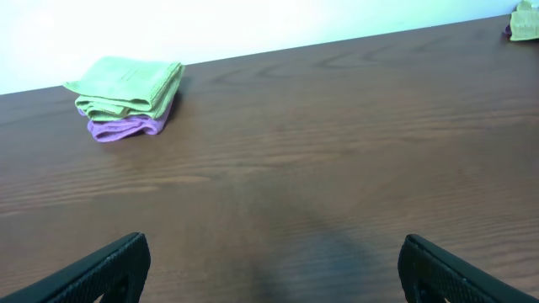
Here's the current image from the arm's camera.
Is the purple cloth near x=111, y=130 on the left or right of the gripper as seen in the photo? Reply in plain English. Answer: Relative to the end effector, the purple cloth near x=111, y=130 falls on the left.
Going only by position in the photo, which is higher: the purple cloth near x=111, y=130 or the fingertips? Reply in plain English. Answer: In the photo, the purple cloth near x=111, y=130 appears higher than the fingertips.
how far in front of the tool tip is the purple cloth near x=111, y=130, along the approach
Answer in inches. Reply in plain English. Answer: Moving straight along its axis, the tool tip reaches the level of the purple cloth near x=111, y=130 after 11.7 inches.
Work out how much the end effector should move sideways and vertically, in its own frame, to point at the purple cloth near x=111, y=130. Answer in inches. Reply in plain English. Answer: To line the gripper up with the purple cloth near x=111, y=130 in its own frame, it should move 9.2 inches left and 2.9 inches down.
